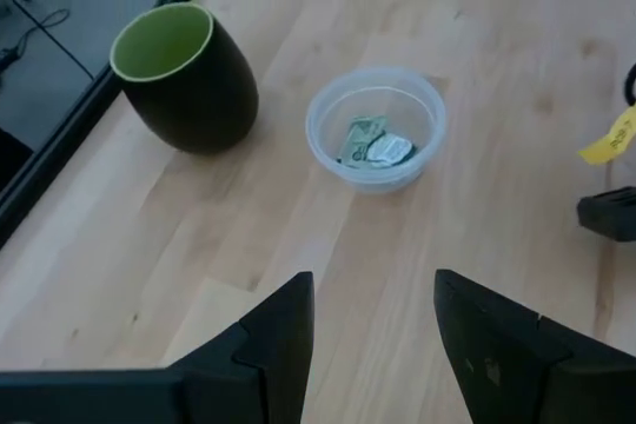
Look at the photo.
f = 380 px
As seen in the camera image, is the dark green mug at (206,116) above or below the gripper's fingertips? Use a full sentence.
The dark green mug at (206,116) appears above the gripper's fingertips in the camera image.
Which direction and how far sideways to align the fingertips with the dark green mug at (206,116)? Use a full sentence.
In the left-right direction, the dark green mug at (206,116) is displaced from the claw by 4.5 in left.
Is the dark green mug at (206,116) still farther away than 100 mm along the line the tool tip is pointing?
Yes.
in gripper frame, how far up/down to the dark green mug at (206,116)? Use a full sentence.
The gripper's vertical error to the dark green mug at (206,116), expressed in its own frame, is 1.0 in up.
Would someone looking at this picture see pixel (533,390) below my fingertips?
Yes.
